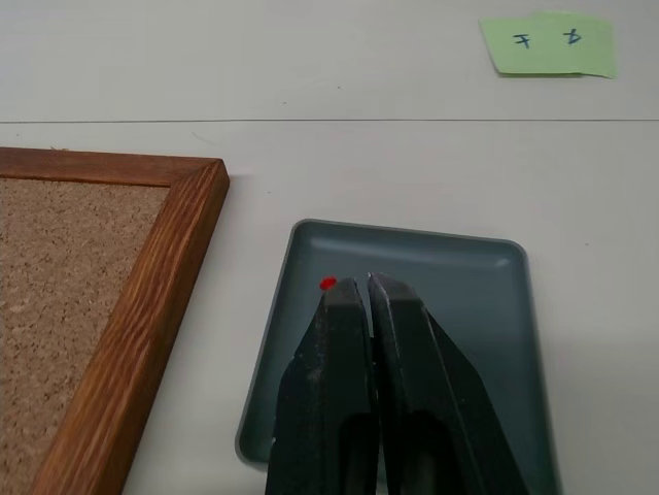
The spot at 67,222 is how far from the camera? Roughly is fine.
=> 7 inches.
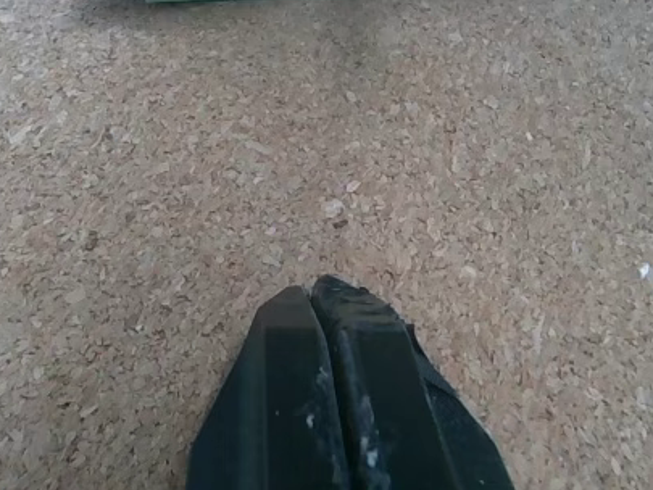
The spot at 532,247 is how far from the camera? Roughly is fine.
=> 5 inches.
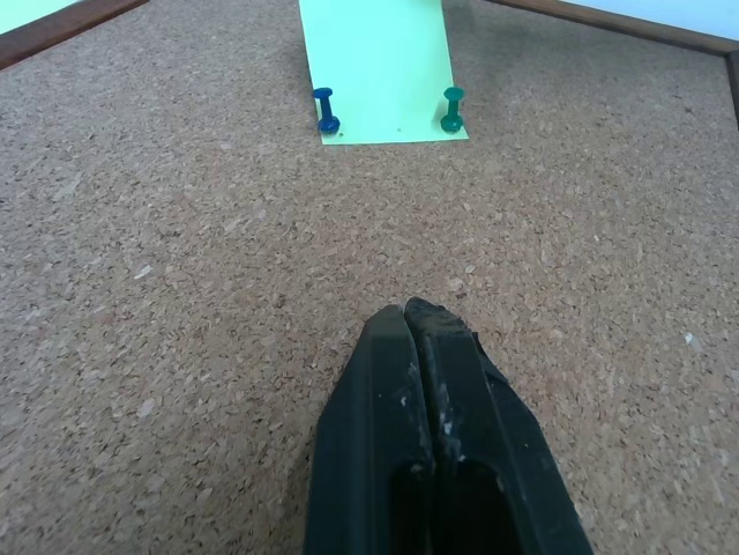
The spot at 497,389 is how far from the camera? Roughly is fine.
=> 3 inches.
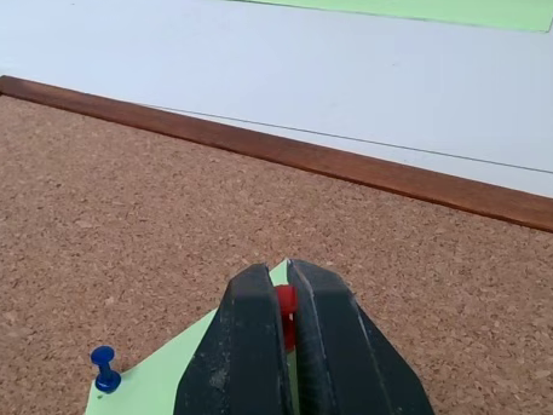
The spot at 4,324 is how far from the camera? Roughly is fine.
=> 6 inches.
